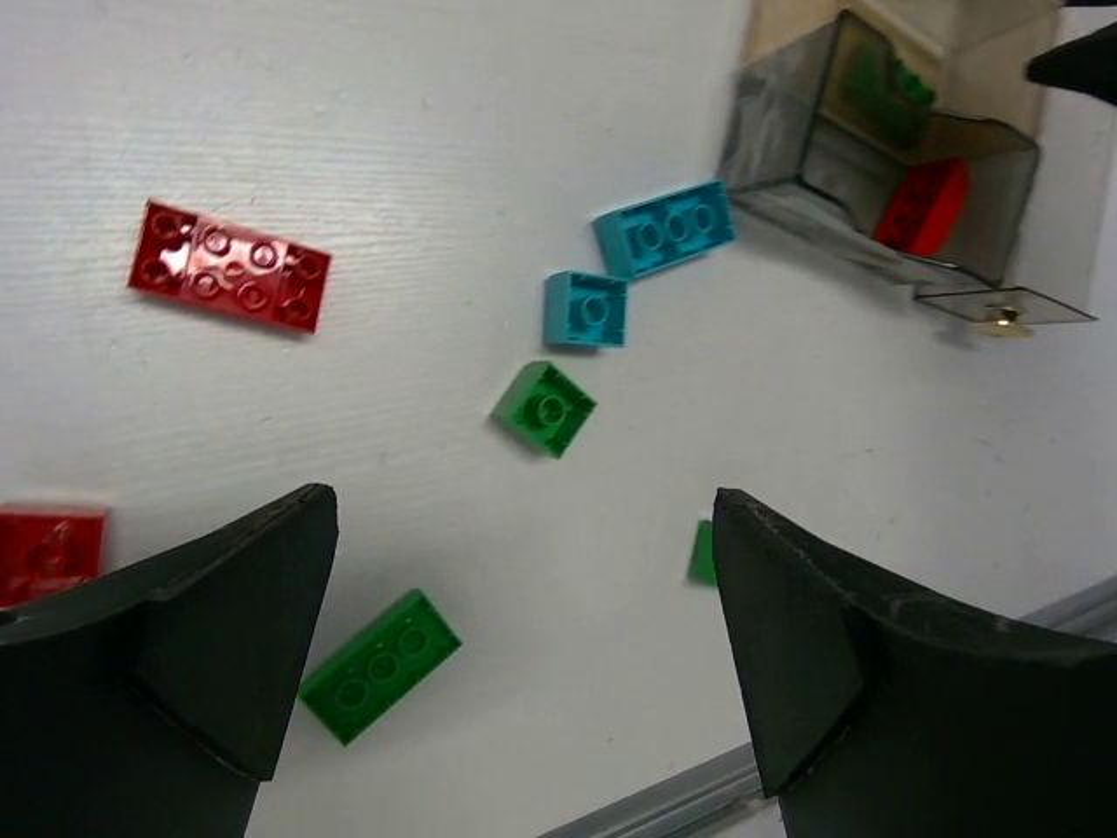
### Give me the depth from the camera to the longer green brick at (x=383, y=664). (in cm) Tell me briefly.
Roughly 29.1 cm.

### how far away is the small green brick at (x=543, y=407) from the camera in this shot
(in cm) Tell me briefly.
About 30.8 cm.

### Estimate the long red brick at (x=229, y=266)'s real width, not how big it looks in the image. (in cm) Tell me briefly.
About 3.3 cm across.

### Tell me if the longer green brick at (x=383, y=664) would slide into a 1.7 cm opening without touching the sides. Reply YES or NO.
NO

